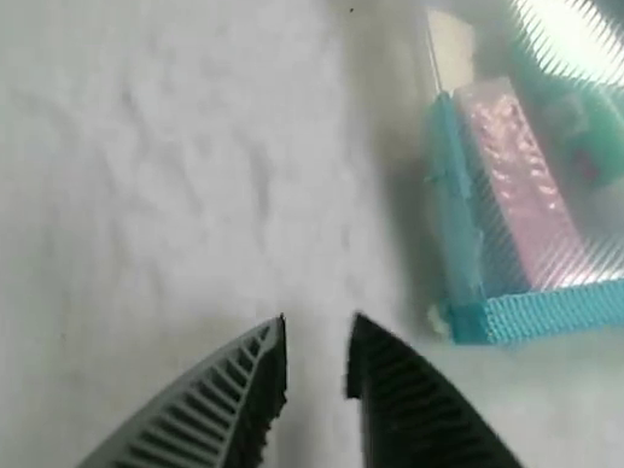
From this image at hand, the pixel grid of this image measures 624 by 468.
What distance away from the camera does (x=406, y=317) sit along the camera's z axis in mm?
144

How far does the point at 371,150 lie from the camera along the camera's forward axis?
15.1 centimetres

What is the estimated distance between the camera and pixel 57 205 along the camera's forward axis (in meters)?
0.161

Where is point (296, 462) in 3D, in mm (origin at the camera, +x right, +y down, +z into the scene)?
(-4, 59, 144)

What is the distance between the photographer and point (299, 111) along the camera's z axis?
0.155 metres

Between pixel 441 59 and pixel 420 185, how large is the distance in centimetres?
3.5

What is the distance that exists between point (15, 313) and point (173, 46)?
0.090 metres

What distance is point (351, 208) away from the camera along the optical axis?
15.0 centimetres

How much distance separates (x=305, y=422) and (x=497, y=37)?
4.47 inches

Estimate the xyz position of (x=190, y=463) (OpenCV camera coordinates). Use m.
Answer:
(-0.019, 0.036, 0.087)

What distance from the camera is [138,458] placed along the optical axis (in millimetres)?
87

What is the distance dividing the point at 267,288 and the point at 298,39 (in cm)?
7.2

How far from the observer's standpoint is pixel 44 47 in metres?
0.167

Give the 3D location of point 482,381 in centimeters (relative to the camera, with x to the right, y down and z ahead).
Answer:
(4.2, 3.6, 13.8)

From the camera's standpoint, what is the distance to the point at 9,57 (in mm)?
169

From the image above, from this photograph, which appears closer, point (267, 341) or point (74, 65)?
point (267, 341)

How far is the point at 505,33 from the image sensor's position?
0.146 meters

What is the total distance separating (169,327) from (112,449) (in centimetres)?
6.6

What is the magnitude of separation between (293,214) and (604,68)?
0.290 feet
